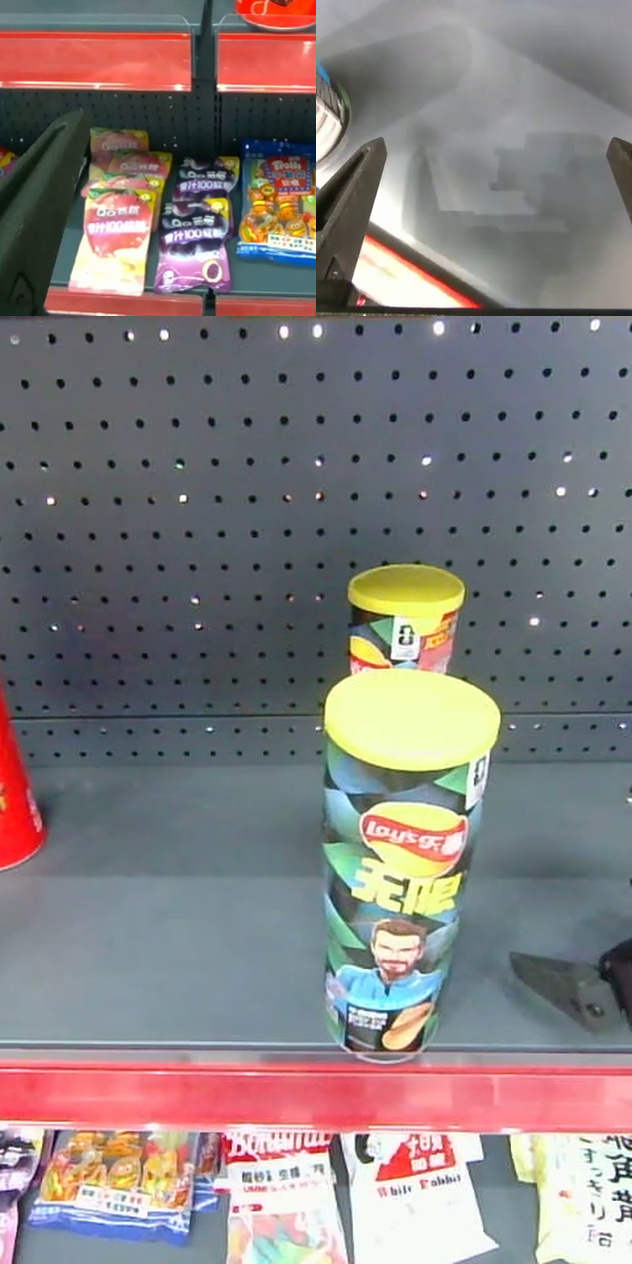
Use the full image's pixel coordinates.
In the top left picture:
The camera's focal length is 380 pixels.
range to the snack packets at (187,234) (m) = 0.589
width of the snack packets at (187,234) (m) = 0.118
